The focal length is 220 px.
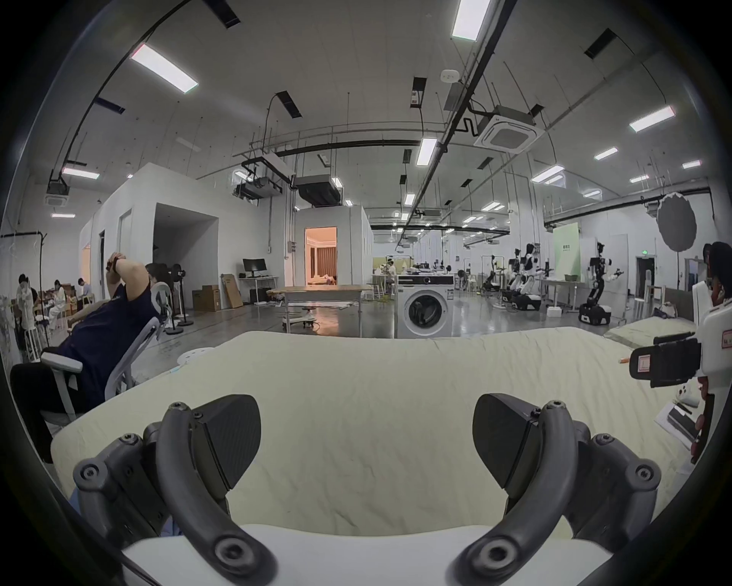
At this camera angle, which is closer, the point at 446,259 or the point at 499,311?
the point at 499,311

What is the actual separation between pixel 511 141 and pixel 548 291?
480.1cm

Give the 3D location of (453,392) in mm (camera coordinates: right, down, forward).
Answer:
(239, 270, 522)

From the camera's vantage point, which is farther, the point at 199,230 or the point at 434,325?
the point at 199,230

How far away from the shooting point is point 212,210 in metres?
4.11

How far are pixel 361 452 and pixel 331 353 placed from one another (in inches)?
20.35

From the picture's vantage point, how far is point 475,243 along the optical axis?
780.1 cm

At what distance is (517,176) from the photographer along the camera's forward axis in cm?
546.1

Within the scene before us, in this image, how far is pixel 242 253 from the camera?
5.41 meters

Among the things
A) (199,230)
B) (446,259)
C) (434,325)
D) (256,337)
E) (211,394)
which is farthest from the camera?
(446,259)

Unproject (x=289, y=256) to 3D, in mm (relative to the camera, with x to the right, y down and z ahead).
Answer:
(-2511, -1211, 6733)

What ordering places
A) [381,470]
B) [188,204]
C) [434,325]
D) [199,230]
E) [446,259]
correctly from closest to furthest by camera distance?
[381,470] → [434,325] → [188,204] → [199,230] → [446,259]

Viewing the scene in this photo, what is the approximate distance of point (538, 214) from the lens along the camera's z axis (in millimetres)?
5421

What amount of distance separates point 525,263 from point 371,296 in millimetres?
4594

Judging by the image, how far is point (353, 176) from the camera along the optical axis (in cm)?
860.2

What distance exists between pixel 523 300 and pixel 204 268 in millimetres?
7671

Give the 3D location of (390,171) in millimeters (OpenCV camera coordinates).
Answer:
(1010, -5129, 8162)

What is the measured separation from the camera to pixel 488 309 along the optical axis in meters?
4.59

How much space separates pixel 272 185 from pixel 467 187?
8.15 metres

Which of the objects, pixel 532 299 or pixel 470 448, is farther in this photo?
pixel 532 299

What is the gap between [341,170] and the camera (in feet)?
26.90

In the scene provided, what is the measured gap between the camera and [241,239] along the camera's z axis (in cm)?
534.1

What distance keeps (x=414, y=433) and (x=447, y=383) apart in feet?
0.78
